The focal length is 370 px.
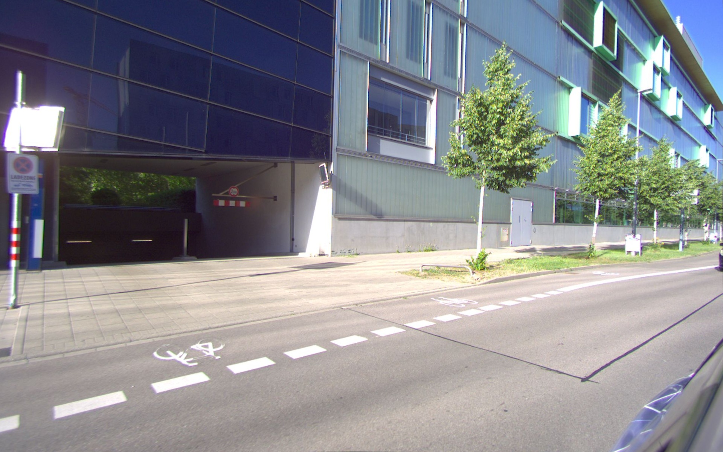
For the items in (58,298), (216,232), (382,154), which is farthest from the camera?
(216,232)

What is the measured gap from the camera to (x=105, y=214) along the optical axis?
21296 millimetres

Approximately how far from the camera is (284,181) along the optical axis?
1555cm

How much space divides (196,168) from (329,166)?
9.35m

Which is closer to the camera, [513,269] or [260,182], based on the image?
[513,269]

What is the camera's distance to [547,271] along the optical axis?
1244cm

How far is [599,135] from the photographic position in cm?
1719

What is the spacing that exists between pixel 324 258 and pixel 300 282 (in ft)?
13.5

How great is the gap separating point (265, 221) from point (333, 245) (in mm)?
4896

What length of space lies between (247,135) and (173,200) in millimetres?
18071

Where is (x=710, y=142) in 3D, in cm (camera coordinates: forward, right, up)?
(5944, 5631, 1203)

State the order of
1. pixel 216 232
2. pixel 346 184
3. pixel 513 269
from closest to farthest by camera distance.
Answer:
1. pixel 513 269
2. pixel 346 184
3. pixel 216 232

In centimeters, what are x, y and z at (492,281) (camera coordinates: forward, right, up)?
(1036, 377, -160)

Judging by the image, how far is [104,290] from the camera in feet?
22.6

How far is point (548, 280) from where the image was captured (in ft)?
35.2

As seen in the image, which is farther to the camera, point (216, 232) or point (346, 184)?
point (216, 232)

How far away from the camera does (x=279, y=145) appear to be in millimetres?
12004

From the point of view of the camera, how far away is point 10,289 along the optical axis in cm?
666

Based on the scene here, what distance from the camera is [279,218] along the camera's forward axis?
15.9 m

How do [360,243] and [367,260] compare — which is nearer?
[367,260]

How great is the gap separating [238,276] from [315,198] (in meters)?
5.41

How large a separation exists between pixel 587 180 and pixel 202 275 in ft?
56.3

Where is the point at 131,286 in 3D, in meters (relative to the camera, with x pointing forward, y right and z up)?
(7.39, -4.46, -1.24)
